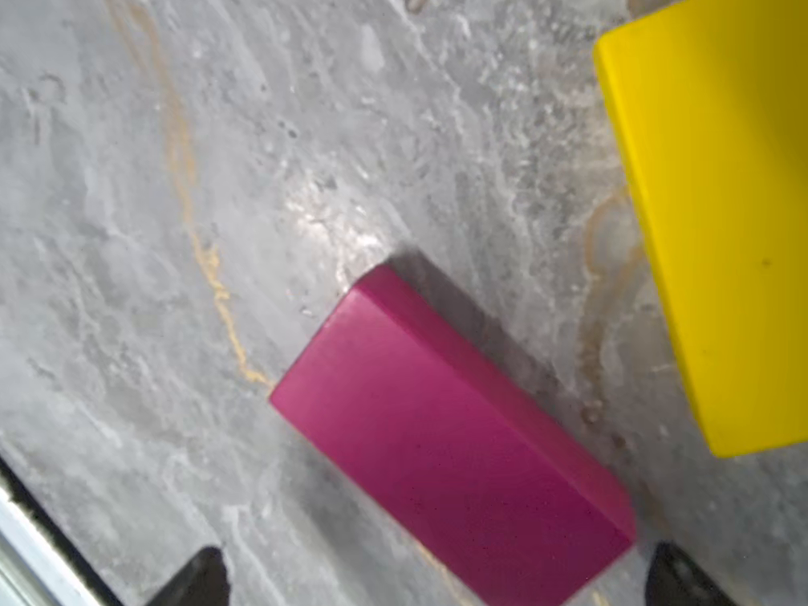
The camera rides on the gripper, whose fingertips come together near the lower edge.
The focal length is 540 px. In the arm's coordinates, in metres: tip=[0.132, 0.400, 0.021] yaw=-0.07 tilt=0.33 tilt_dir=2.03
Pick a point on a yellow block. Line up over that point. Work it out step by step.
Yellow block: pixel (762, 201)
Spot straight below the gripper: (447, 577)
Offset right in the image ~ 0.044 m
Offset up in the image ~ 0.063 m
Image right, in the arm's axes = (cos(yaw), sin(yaw)) = (cos(-0.07), sin(-0.07)) = (0.998, -0.070)
Image up, in the arm's axes = (-sin(yaw), cos(yaw)) = (0.070, 0.998)
Move = offset right * image right + offset up * image up = 0.044 * (0.998, -0.070) + 0.063 * (0.070, 0.998) = (0.048, 0.060) m
Goal = tip + move = (0.132, 0.400) + (0.048, 0.060) = (0.180, 0.460) m
Length of the move = sqrt(0.048**2 + 0.060**2) = 0.077 m
Lined up before moving (within 0.02 m)? 0.077 >= 0.02, so no
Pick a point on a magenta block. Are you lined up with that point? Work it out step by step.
Magenta block: pixel (454, 448)
Spot straight below the gripper: (447, 577)
Offset right in the image ~ 0.001 m
Offset up in the image ~ 0.023 m
Image right, in the arm's axes = (cos(yaw), sin(yaw)) = (cos(-0.07), sin(-0.07)) = (0.998, -0.070)
Image up, in the arm's axes = (-sin(yaw), cos(yaw)) = (0.070, 0.998)
Move = offset right * image right + offset up * image up = 0.001 * (0.998, -0.070) + 0.023 * (0.070, 0.998) = (0.003, 0.023) m
Goal = tip + move = (0.132, 0.400) + (0.003, 0.023) = (0.135, 0.423) m
Length of the move = sqrt(0.003**2 + 0.023**2) = 0.023 m
Lined up (within 0.02 m)? 0.023 >= 0.02, so no
